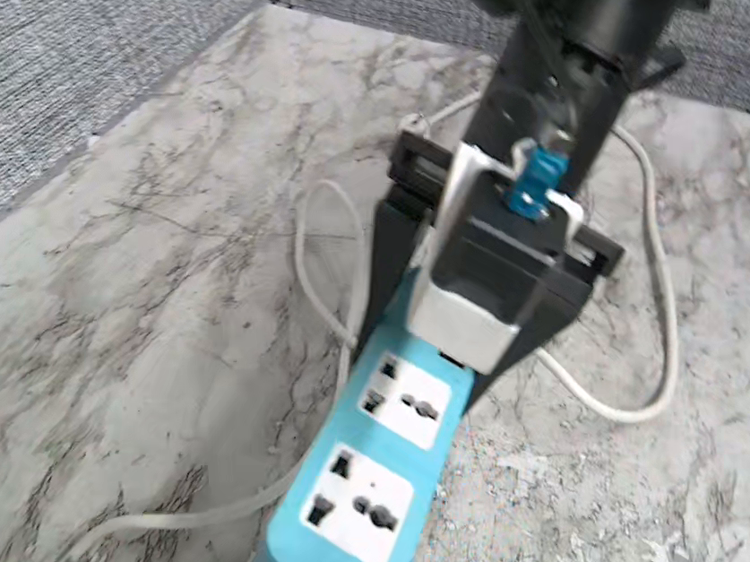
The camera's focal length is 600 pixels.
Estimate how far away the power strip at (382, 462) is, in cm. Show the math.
True span ≈ 4.4 cm
Edge pixels: (321, 429), (435, 491)
Span in the image = √((435 − 321)² + (491 − 429)²) = 130 px
Distance = focal length × true span ÷ span in the image = 600 × 4.4 ÷ 130 = 20.3 cm
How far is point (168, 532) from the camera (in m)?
0.38
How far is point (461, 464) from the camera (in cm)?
39.9
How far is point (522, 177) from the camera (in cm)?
17.0
